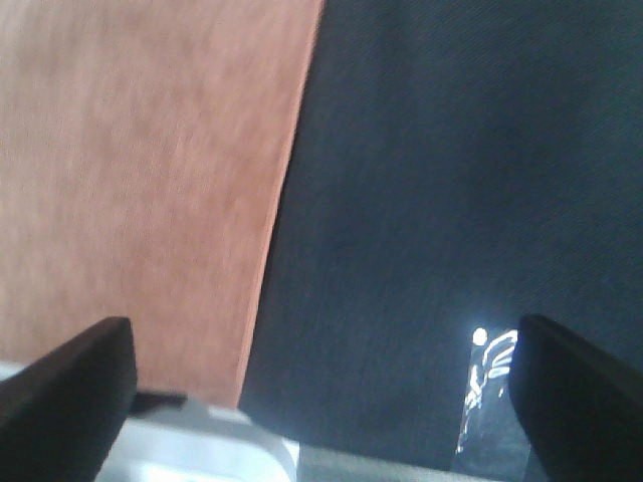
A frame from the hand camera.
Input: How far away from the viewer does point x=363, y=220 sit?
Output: 29.1 cm
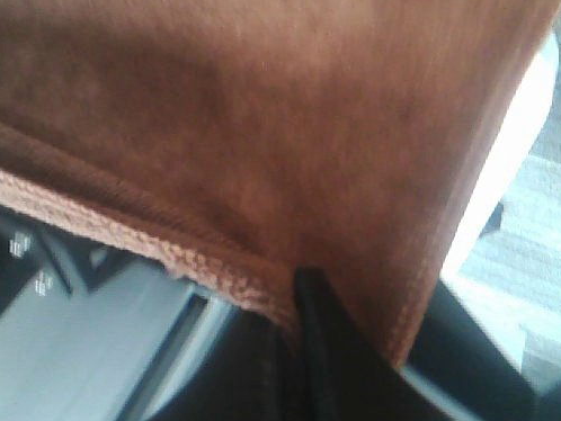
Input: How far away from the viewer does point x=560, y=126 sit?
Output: 95.6 cm
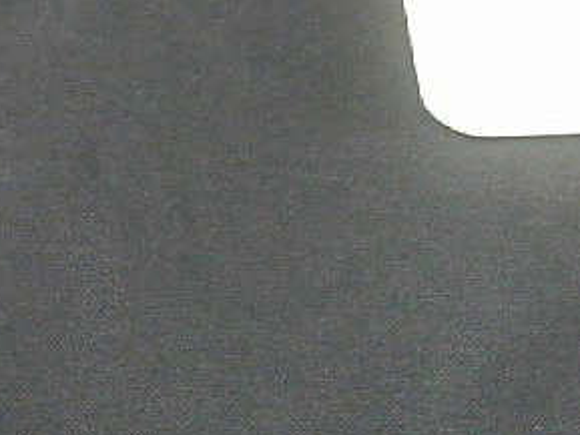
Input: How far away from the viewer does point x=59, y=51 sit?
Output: 51.7 cm
